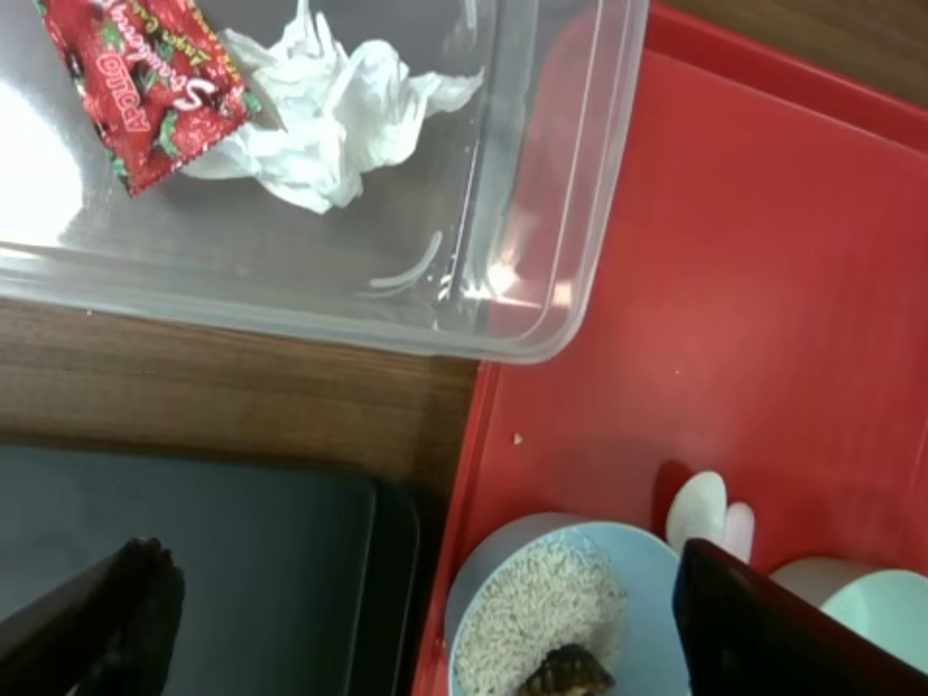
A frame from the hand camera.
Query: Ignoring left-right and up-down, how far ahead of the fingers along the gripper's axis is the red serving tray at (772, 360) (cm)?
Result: ~22.3 centimeters
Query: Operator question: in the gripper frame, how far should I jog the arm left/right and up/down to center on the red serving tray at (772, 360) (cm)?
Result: right by 18.1 centimeters; down by 7.8 centimeters
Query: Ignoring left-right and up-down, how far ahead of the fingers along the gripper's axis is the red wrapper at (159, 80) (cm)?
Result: ~16.2 centimeters
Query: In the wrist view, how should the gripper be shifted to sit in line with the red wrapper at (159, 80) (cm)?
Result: left by 9.2 centimeters; up by 6.1 centimeters
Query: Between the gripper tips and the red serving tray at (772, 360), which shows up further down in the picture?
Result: the gripper tips
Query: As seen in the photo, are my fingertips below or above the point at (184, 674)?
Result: above
